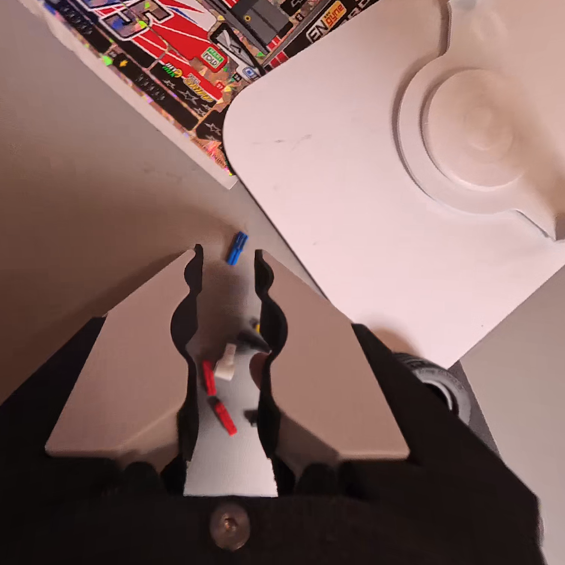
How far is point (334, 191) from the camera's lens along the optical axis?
175 mm

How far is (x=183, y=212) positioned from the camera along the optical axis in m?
0.157

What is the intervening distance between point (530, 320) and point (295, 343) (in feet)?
0.558

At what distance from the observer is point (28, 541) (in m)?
0.043

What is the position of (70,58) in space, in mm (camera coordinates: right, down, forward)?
(-99, -104, 146)

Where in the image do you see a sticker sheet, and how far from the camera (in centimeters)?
(198,7), 16.5 centimeters

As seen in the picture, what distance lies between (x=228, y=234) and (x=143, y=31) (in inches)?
4.17

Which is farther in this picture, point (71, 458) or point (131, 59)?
point (131, 59)

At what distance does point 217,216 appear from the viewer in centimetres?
16.1

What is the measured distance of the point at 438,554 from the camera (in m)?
0.051

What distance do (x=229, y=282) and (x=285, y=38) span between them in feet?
0.415

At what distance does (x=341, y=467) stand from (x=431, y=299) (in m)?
0.138

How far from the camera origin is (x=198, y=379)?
15.4cm

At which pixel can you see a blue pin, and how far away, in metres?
(236,248), 0.158 metres

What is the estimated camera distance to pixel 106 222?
0.481 feet

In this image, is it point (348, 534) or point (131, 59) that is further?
point (131, 59)

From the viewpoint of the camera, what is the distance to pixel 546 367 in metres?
0.205

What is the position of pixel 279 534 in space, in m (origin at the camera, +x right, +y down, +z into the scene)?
(-0.001, 0.036, 0.049)
